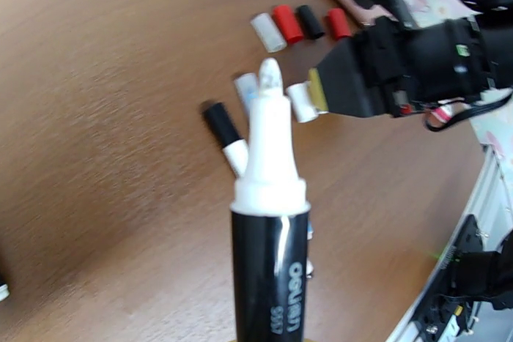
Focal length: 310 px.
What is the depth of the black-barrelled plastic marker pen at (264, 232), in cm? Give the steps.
Physical span ≈ 1.3 cm
Edges: (233, 231), (306, 235)
Span in the image = √((306 - 233)² + (235 - 231)²) = 73 px
Distance = focal length × physical span / span in the image = 310 × 1.3 / 73 = 5.5 cm
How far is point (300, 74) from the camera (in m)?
0.264
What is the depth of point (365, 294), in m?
0.264
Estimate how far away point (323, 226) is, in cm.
25.1
